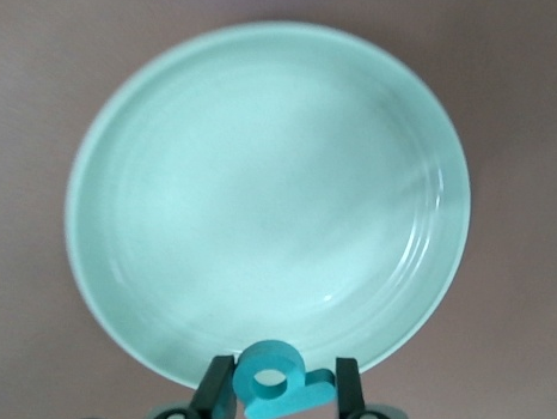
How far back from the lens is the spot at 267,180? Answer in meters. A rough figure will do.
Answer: Roughly 0.24 meters.
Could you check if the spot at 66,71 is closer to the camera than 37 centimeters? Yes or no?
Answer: yes
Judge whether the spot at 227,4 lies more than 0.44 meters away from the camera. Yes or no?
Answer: no
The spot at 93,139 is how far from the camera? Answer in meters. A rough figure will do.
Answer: Estimated at 0.21 meters.
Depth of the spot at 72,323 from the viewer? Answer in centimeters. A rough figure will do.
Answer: 26 centimeters, roughly.
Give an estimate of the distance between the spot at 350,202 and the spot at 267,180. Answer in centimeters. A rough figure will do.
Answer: It comes to 5 centimeters.
